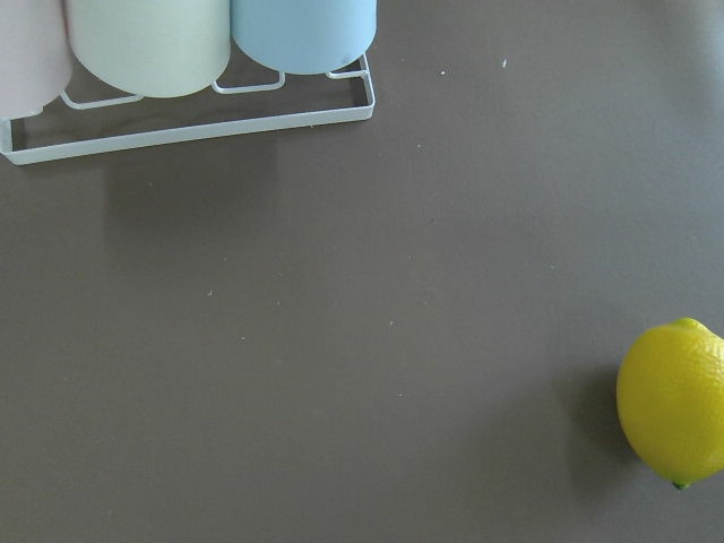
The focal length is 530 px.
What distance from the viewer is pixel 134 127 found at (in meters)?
0.334

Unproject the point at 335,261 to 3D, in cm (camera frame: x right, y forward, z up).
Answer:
(-1.7, 32.9, 0.8)

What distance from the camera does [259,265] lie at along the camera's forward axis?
12.71 inches

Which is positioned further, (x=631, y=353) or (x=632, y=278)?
(x=632, y=278)

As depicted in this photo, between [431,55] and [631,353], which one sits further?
[431,55]

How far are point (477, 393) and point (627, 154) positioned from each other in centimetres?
20.4

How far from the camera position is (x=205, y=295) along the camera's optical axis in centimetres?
31.4

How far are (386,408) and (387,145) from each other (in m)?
0.171

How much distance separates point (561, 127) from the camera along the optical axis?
37.2 cm

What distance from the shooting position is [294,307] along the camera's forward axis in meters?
0.319

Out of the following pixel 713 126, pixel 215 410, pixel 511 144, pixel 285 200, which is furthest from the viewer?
pixel 713 126

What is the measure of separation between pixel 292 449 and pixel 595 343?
0.658 ft

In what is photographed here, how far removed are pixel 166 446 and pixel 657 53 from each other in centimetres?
43.9

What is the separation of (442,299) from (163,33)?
0.210 metres

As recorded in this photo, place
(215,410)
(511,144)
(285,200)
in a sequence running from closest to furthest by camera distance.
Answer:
(215,410)
(285,200)
(511,144)

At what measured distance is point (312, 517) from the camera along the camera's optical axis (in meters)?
0.292

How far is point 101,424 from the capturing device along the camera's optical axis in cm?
29.1

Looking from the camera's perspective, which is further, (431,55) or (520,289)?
(431,55)

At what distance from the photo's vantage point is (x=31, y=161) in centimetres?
32.0

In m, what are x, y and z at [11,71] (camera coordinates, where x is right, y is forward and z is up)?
(-0.152, 0.226, 0.088)

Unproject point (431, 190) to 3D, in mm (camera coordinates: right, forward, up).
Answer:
(46, 348, 56)

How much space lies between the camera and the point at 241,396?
0.303 metres

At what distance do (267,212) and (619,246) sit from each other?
0.772 ft
